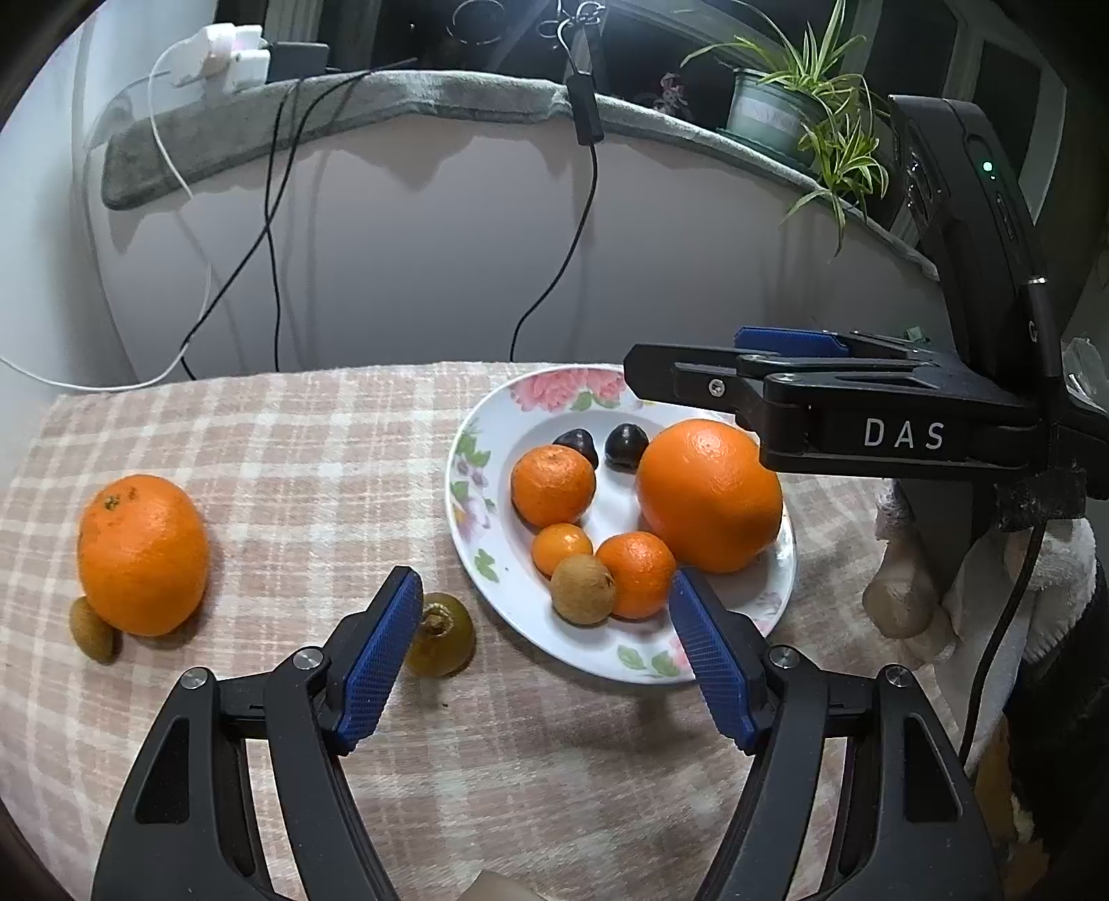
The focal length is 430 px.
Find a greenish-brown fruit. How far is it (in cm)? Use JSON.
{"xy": [440, 634], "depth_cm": 14.0}
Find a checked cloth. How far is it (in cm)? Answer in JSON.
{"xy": [311, 451], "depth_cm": 21.0}
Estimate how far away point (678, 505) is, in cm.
17.6
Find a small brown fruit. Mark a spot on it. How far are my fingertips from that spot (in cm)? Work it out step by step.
Where the fingertips would meet: at (545, 572), depth ≈ 13.1 cm
Small brown fruit: at (582, 589), depth ≈ 14.7 cm
Forward = object depth - fingertip depth = 14.7 - 13.1 = 1.6 cm
Right of the fingertips ≈ 1.3 cm
Down from the fingertips ≈ 1.1 cm
Distance = √(forward² + right² + down²) = √(1.6² + 1.3² + 1.1²) = 2.3 cm
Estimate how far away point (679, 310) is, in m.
0.474
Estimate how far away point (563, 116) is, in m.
0.269
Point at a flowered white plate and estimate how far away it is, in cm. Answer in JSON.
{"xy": [478, 527], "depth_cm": 17.2}
